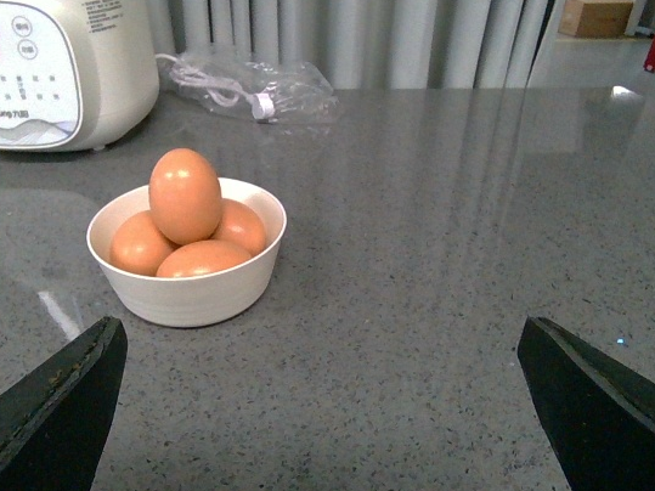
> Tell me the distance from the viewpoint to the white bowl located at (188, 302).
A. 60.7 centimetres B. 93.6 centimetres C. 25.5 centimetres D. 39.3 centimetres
C
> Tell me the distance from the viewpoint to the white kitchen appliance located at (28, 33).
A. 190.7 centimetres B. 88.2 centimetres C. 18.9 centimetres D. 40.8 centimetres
D
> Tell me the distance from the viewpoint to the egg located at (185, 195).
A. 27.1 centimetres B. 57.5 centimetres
A
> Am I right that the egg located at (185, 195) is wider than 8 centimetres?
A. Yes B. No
B
